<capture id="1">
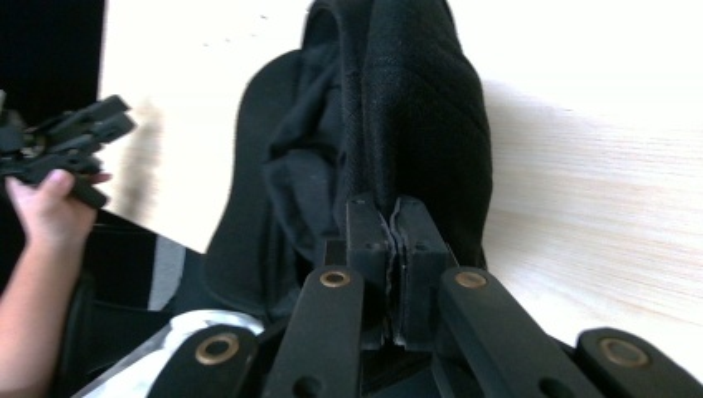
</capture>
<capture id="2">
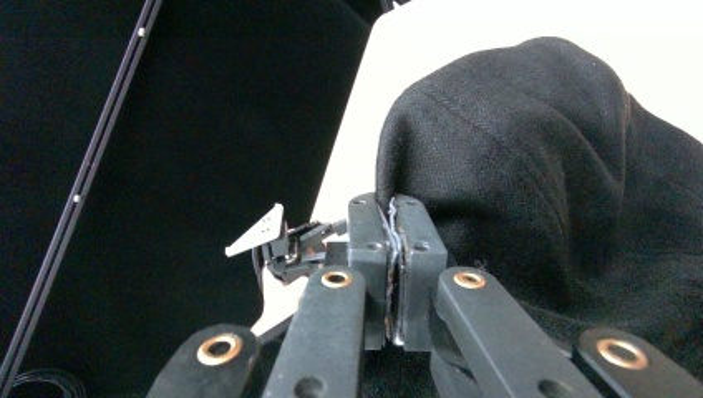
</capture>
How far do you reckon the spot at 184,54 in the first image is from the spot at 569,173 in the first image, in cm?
45.6 cm
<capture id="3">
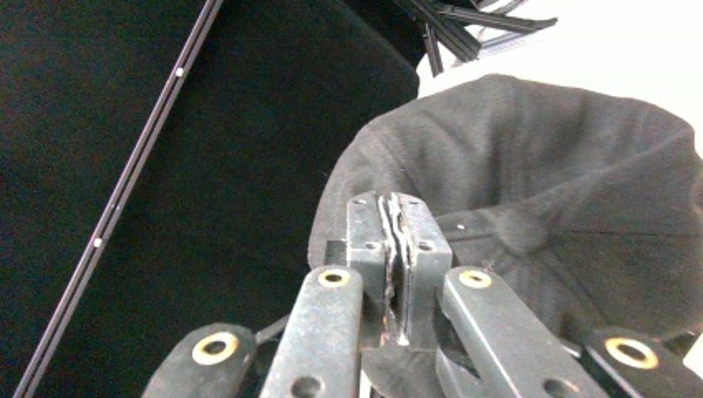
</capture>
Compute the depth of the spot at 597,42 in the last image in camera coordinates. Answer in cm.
44.8 cm
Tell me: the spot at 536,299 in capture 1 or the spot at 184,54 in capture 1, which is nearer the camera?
The spot at 536,299 in capture 1
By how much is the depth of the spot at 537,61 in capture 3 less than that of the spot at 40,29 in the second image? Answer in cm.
45.6 cm
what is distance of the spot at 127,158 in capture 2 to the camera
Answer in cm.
112.5 cm
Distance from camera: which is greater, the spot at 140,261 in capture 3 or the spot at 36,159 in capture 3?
The spot at 140,261 in capture 3
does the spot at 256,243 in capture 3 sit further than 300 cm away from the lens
No
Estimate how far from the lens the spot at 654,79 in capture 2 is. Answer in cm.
33.8 cm
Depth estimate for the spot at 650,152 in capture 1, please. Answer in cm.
18.9 cm
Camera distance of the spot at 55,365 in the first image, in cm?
43.2 cm
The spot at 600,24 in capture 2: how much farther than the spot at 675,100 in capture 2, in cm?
7.2 cm
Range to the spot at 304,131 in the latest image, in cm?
128.4 cm
